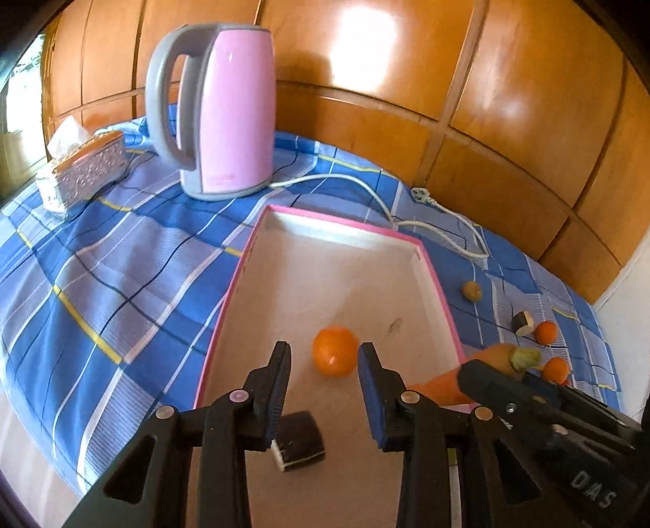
(1) 11 centimeters: is pixel (201, 293) farther than that from the camera? Answer yes or no.
Solution: yes
(2) Which of pixel (167, 384) or pixel (386, 301) is the shorter distance from the camera?
Solution: pixel (167, 384)
(3) Hey, which is nearer the camera, pixel (248, 382) or pixel (167, 143)?
Solution: pixel (248, 382)
